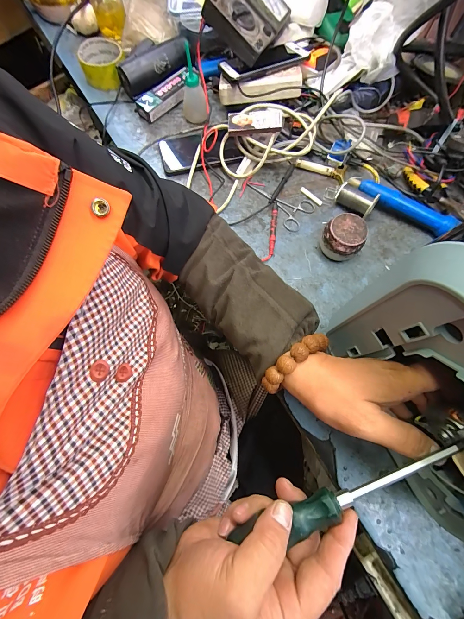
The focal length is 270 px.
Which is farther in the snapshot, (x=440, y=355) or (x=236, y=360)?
(x=236, y=360)

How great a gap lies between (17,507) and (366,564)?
16.28 inches

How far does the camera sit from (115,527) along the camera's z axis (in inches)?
8.07

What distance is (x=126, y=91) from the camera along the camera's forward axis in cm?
54.6

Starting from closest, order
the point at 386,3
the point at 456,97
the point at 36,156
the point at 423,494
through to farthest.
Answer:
the point at 36,156 → the point at 423,494 → the point at 386,3 → the point at 456,97

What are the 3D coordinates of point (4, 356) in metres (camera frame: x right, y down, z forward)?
(-0.114, 0.024, 0.135)

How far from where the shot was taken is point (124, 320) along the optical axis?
0.780 ft

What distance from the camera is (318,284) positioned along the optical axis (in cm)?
43.0

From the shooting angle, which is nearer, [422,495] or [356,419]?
[356,419]

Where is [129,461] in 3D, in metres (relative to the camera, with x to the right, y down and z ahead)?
(-0.083, 0.123, 0.218)

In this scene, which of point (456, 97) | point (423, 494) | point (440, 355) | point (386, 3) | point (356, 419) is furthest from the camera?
point (456, 97)

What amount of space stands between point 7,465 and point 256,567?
16.7cm

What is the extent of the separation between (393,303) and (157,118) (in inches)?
22.18

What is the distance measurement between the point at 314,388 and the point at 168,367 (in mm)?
149

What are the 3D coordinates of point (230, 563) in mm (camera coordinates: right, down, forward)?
(-1, 176, 186)

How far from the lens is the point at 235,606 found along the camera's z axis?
0.170m

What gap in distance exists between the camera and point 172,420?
0.876ft

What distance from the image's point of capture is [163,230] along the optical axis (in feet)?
0.955

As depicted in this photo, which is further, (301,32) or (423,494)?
(301,32)

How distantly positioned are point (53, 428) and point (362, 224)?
1.425 feet

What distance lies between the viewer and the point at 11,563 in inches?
6.04

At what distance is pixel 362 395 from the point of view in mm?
234
